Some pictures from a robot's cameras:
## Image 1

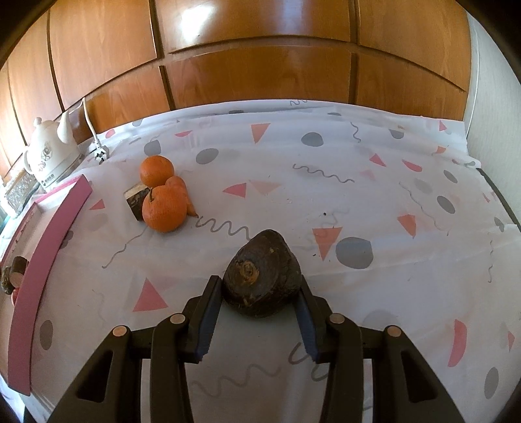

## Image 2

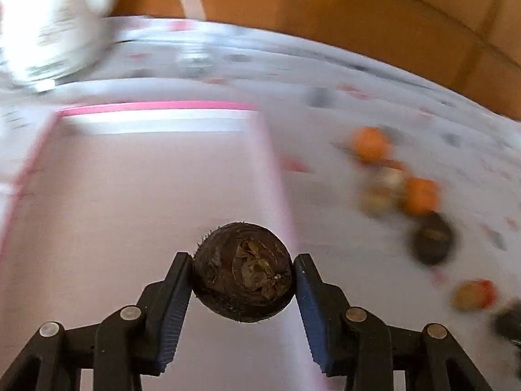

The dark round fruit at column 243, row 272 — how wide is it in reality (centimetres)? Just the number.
4.0

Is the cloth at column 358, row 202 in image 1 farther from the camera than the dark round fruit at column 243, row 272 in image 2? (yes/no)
Yes

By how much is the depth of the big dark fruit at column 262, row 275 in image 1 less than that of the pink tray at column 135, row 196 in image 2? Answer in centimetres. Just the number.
10.1

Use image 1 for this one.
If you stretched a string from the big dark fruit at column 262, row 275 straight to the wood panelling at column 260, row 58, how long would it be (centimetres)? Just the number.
38.5

